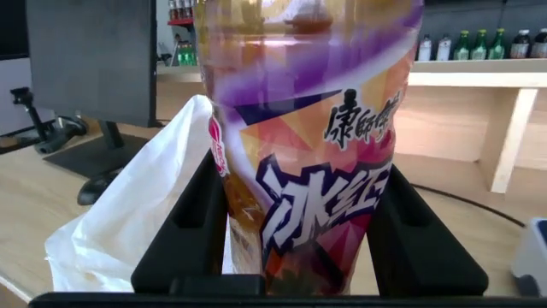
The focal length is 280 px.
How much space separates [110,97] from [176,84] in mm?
192

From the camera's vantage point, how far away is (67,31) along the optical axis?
611mm

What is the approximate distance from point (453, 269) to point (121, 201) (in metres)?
0.375

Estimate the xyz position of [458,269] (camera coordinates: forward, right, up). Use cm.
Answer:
(6.7, 4.5, -2.8)

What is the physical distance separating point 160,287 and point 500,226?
17.28 inches

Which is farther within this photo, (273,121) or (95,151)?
(95,151)

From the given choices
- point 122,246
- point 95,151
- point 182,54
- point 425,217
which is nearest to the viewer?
point 425,217

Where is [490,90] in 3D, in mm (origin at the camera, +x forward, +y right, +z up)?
(444, 350, 104)

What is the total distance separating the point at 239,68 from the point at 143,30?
1.649ft

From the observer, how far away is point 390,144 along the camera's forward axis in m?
0.081

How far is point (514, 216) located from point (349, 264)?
41.1 cm

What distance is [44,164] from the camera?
2.147ft

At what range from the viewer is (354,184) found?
0.078m

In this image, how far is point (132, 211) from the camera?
36.4 cm

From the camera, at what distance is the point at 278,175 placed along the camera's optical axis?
0.241ft

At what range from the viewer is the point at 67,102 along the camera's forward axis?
644 millimetres

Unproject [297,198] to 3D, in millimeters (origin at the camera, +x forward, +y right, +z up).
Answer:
(76, 7, -12)

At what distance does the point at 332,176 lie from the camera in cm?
7.4

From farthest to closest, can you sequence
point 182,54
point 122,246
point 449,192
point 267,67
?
1. point 182,54
2. point 449,192
3. point 122,246
4. point 267,67

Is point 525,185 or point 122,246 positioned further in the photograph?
point 525,185

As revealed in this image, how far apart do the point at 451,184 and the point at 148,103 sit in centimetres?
52.9

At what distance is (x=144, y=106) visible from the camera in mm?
494
